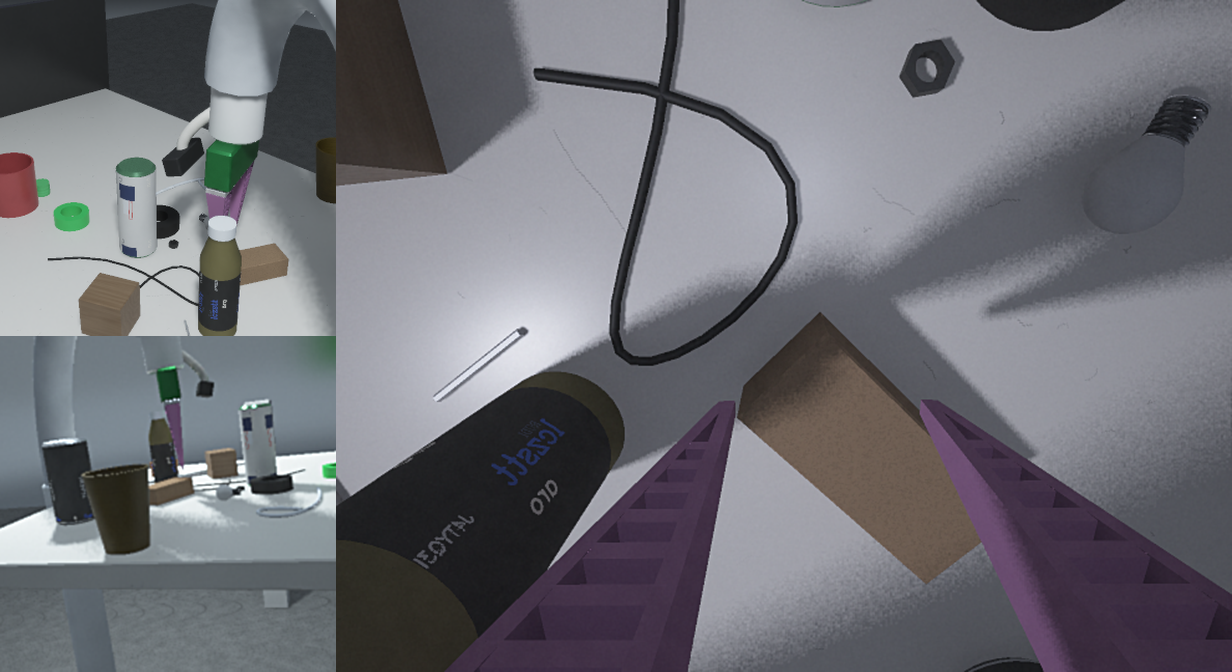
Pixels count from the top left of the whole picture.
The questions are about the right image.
Which way is the driver bit seen at <478, 365> from the fingertips, left or right, and how far?
(a) left: 119 millimeters
(b) right: 119 millimeters
-> a
How far to go forward till I'm level with the nut seen at <941, 65>?
(a) 25 millimeters
(b) 82 millimeters
(c) 45 millimeters
(d) 148 millimeters
-> c
Checking: how far is the driver bit seen at <478, 365> from my camera right now?
(a) 161 millimeters
(b) 315 millimeters
-> a
Is the nut seen at <941, 65> on the gripper's right or left side?
(a) right
(b) left
-> a
Based on the wrist camera, what up or down move of the end effector aligns it with the nut seen at <941, 65>?
(a) down: 88 millimeters
(b) up: 88 millimeters
-> b
